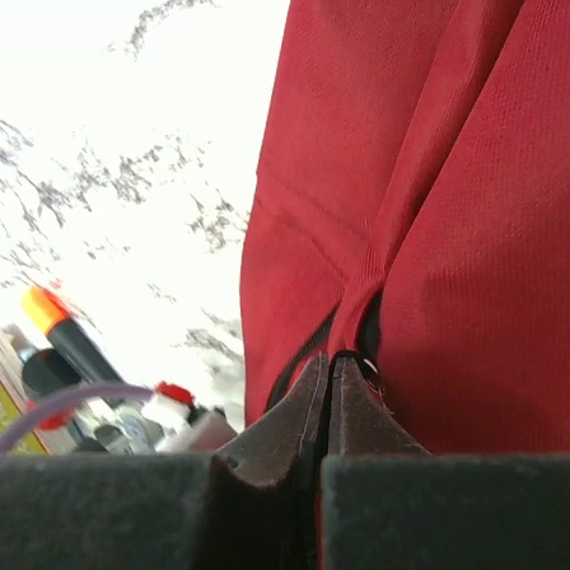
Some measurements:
1. What does the orange cap at (42, 304) measure across?
23 mm
2. Camera distance of the black zip at (319, 339)?
190 mm
3. Checking: how far is the orange cap at (42, 304) from my camera right now?
360 mm
